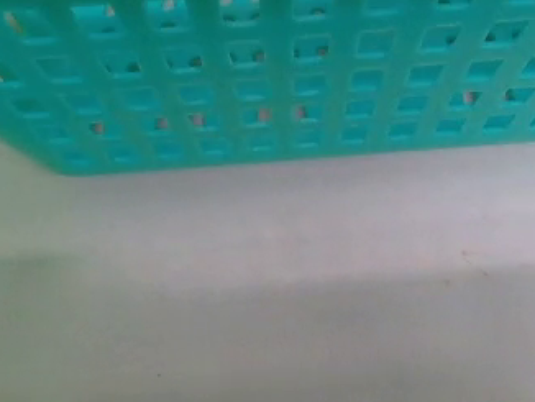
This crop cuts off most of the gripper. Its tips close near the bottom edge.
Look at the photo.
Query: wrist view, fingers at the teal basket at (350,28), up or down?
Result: up
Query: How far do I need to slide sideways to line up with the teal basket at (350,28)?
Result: right: 0.014 metres
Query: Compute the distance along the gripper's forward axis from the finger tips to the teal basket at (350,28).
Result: 0.028 metres
